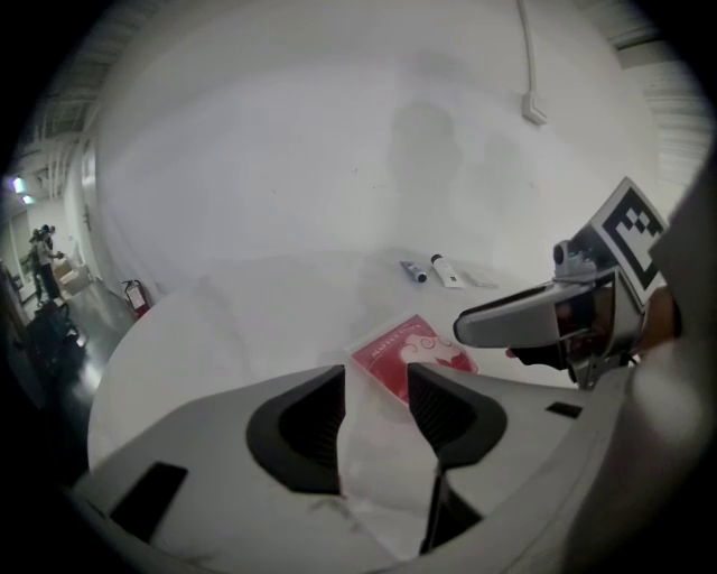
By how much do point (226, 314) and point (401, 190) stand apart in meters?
0.462

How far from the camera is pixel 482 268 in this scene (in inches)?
18.34

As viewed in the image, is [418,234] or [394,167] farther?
[418,234]

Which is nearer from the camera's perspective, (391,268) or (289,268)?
(289,268)

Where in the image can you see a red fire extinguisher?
(134,297)

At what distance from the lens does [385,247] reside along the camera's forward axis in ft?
1.553

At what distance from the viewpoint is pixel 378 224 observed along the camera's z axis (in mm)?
450

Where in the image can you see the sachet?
[415, 352]

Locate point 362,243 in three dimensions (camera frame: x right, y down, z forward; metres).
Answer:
(-0.008, -0.117, 0.471)

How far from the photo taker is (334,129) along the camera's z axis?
344 millimetres

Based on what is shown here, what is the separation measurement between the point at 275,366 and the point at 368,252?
37.0 cm

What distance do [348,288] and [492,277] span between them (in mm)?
413

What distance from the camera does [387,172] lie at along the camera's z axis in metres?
0.393

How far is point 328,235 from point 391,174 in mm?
241

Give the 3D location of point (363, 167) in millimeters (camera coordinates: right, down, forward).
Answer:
(-4, -308, 390)

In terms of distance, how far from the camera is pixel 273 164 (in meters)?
0.380

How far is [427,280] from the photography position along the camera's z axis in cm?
33.4

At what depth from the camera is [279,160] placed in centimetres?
37.8

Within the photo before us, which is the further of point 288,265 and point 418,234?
point 418,234
